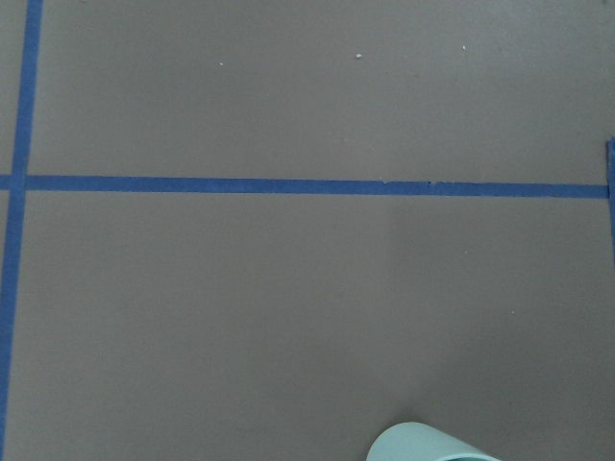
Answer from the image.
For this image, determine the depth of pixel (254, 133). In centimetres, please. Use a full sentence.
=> Pixel (254, 133) lies at roughly 29.7 cm from the camera.
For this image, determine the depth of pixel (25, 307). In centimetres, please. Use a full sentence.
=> Pixel (25, 307) lies at roughly 27.2 cm from the camera.
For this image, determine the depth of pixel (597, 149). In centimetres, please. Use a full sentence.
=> Pixel (597, 149) lies at roughly 31.9 cm from the camera.
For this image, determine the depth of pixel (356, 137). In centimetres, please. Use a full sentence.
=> Pixel (356, 137) lies at roughly 30.4 cm from the camera.
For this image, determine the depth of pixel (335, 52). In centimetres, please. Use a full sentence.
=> Pixel (335, 52) lies at roughly 30.9 cm from the camera.
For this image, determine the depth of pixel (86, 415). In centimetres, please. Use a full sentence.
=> Pixel (86, 415) lies at roughly 26.8 cm from the camera.
